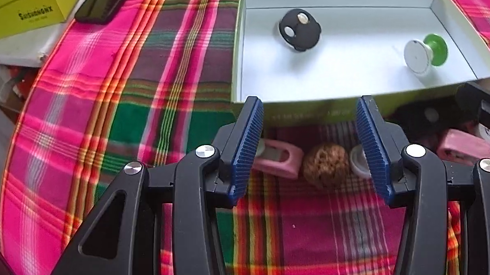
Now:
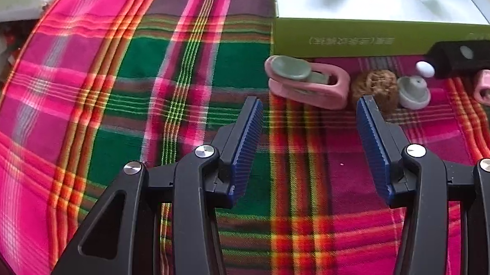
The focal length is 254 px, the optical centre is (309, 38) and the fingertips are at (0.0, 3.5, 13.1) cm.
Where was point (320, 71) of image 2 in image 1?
[275, 147]
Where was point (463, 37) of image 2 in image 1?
[428, 97]
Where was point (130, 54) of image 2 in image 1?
[118, 119]
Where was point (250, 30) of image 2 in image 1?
[220, 99]
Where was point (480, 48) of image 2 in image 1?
[446, 108]
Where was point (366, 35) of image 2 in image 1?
[322, 109]
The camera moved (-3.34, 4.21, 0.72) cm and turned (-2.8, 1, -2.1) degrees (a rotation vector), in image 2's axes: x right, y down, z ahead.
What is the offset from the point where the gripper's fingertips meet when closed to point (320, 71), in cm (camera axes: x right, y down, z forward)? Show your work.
Match in image 1: (275, 147)
Lens distortion: too large to triangulate
Estimated depth ≈ 14.3 cm
Right of the camera = (x - centre x) × depth / focal length = (320 - 309) × 14.3 / 254 = 0.6 cm
Down from the camera = (y - centre y) × depth / focal length = (71 - 38) × 14.3 / 254 = 1.9 cm
Offset = (right, down, depth) - fingertips = (0.6, 1.9, 14.3) - (0.0, 3.5, 13.1) = (0.6, -1.6, 1.2) cm
Between the fingers? no
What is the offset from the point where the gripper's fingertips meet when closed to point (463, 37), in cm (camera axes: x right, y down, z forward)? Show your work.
Match in image 1: (428, 97)
Lens distortion: too large to triangulate
Estimated depth ≈ 17.5 cm
Right of the camera ≈ 12.2 cm
Down from the camera ≈ -0.1 cm
Offset = (right, down, depth) - fingertips = (12.2, -0.1, 17.5) - (0.0, 3.5, 13.1) = (12.2, -3.6, 4.4) cm
Between the fingers? no
